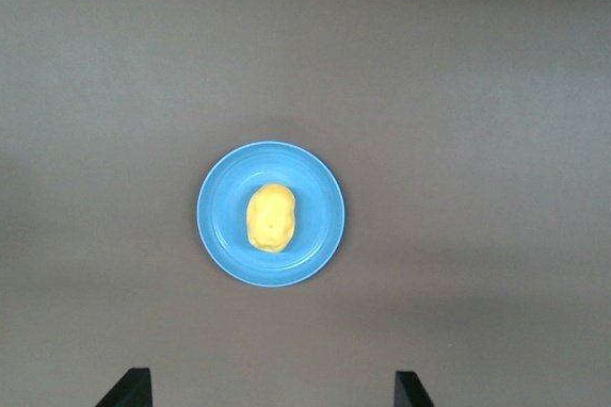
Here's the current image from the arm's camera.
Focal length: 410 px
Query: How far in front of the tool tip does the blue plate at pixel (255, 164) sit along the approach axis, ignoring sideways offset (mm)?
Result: 410 millimeters
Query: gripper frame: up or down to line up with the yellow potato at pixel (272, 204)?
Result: Up
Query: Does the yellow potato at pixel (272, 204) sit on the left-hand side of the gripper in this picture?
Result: Yes
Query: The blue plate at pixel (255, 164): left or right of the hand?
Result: Left
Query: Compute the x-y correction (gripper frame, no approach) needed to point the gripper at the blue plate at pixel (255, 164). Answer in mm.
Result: Left by 52 millimeters and up by 101 millimeters
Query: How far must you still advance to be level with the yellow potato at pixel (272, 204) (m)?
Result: 0.368 meters
